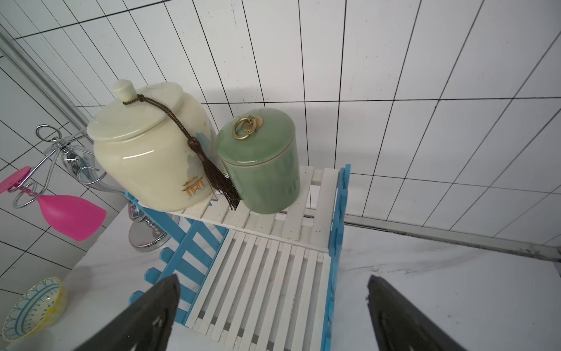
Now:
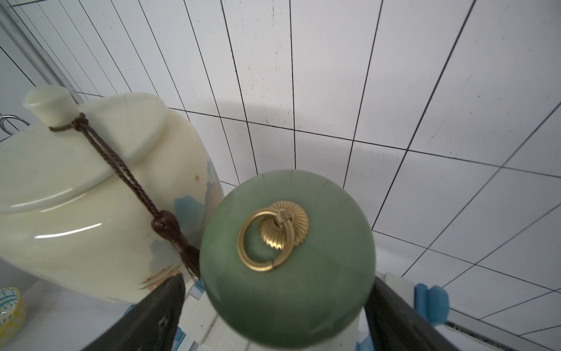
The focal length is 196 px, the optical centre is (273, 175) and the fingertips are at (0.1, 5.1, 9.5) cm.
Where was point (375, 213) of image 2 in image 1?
[333, 155]
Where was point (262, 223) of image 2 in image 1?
[243, 124]
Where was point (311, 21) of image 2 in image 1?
[261, 23]
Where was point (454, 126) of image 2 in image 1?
[360, 78]
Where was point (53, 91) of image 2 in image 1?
[125, 83]
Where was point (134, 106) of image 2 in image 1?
[165, 87]
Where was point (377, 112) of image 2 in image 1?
[314, 77]
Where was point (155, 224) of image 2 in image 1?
[189, 142]
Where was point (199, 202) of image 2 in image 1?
[208, 139]
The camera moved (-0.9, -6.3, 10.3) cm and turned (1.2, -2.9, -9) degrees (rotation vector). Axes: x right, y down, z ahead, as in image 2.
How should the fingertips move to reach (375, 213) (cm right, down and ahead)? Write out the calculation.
In image 1: (333, 155)
Lens distortion: small, but non-square pixels can throw off triangulation
Estimated depth ≈ 30.8 cm
Right of the camera ≈ 16.0 cm
Down from the camera ≈ 5.6 cm
Offset = (right, down, depth) - fingertips = (16.0, 5.6, 30.8) - (0.1, 5.1, 9.5) = (15.9, 0.5, 21.3) cm
Between the fingers? no
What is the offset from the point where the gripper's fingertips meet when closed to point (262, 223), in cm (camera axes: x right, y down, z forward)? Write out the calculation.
In image 1: (243, 124)
Lens distortion: small, but non-square pixels can throw off triangulation
Estimated depth ≈ 8.2 cm
Right of the camera ≈ -0.4 cm
Down from the camera ≈ 1.8 cm
Offset = (right, down, depth) - fingertips = (-0.4, 1.8, 8.2) - (0.1, 5.1, 9.5) = (-0.5, -3.3, -1.3) cm
Between the fingers? no
